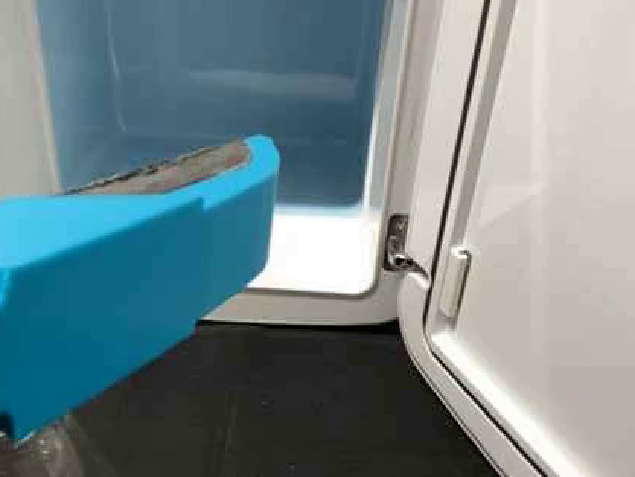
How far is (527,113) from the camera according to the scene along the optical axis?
25.7cm

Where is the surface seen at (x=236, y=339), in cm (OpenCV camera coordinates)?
(-4.6, 5.7, 37.3)

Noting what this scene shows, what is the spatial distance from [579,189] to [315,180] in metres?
0.264

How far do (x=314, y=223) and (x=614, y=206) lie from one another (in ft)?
0.746

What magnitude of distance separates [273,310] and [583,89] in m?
0.206

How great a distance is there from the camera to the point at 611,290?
23.4 cm

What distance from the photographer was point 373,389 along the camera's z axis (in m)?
0.347

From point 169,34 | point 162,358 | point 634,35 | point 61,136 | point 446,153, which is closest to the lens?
point 634,35

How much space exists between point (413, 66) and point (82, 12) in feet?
0.863

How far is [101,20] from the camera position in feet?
1.602

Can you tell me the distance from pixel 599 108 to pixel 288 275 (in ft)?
0.650

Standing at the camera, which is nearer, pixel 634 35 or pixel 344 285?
pixel 634 35

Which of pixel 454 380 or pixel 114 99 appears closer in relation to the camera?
pixel 454 380

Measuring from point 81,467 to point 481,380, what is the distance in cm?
18.3

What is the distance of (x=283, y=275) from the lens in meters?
0.380

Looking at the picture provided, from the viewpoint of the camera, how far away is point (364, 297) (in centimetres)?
37.1

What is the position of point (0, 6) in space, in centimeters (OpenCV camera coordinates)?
(-16.5, -12.1, 33.8)

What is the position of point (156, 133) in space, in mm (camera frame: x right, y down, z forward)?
(-134, -87, 543)

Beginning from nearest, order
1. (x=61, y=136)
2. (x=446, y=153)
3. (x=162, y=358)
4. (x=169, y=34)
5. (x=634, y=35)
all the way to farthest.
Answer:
(x=634, y=35) → (x=446, y=153) → (x=162, y=358) → (x=61, y=136) → (x=169, y=34)

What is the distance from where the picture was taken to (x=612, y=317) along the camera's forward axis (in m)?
0.235

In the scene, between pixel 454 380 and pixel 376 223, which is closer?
pixel 454 380

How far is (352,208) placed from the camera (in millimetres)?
450

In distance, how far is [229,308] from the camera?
0.378 meters
